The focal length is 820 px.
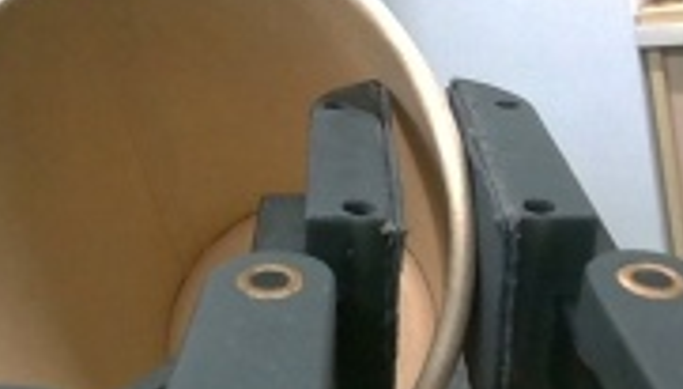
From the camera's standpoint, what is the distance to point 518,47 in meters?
1.617

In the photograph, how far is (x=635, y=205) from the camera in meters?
1.603

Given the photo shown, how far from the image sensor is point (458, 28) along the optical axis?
5.527 ft

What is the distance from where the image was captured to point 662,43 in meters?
1.441

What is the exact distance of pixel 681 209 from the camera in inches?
61.82

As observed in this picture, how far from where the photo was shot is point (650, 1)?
4.853 ft

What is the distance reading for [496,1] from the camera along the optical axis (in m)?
1.607

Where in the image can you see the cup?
(118,213)
